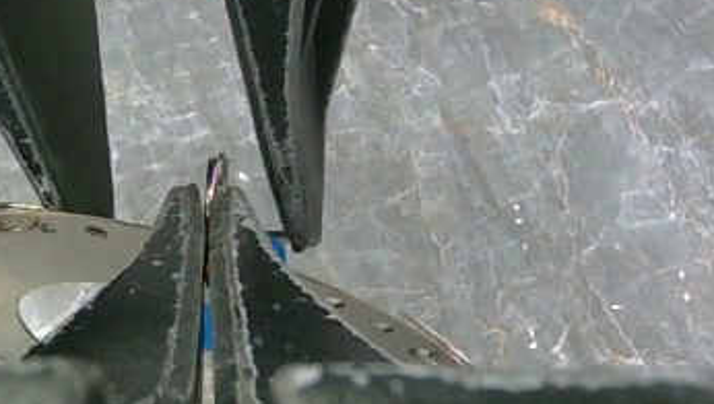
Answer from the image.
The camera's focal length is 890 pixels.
Prompt: Estimate how far from the lens the spot at pixel [457, 106] is.
Response: ~46.9 centimeters

Prompt: Please give distance of the spot at pixel [665, 221] from the spot at pixel [457, 106].
Response: ~11.1 centimeters

Prompt: Find the depth of the spot at pixel [261, 50].
Response: ~15.3 centimeters

Prompt: Of the spot at pixel [310, 54] and the spot at pixel [665, 221], which is a longer way from the camera?
Response: the spot at pixel [665, 221]

